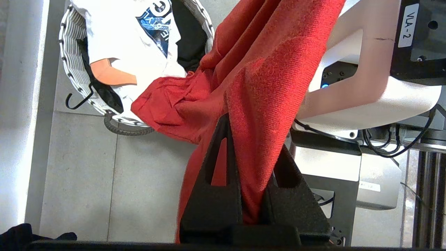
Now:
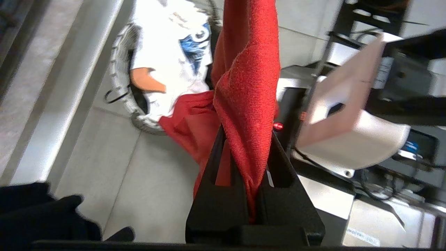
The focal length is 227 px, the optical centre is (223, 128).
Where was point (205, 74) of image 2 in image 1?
[176, 53]
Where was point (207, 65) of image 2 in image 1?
[176, 42]
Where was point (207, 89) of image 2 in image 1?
[182, 71]
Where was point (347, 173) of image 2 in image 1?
[351, 134]
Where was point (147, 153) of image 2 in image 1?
[131, 149]
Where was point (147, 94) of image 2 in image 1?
[115, 90]
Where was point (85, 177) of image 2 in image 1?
[71, 190]
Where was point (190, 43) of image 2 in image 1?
[150, 20]
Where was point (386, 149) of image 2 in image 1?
[414, 112]
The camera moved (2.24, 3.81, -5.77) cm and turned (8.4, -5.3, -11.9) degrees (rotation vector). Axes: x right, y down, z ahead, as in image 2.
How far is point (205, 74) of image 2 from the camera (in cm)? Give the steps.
Same point in image 1: (176, 53)
Lens distortion: small
Without the rotation = (176, 53) rotated by (-8.4, 5.3, 11.9) degrees = (211, 83)
Shift in y = 83 − 74 = 9 px, too small to triangulate
Depth ≈ 66.3 cm
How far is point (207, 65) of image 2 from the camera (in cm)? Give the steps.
Same point in image 1: (176, 42)
Lens distortion: small
Without the rotation = (176, 42) rotated by (-8.4, 5.3, 11.9) degrees = (213, 74)
Shift in y = 74 − 65 = 9 px, too small to triangulate
Depth ≈ 66.7 cm
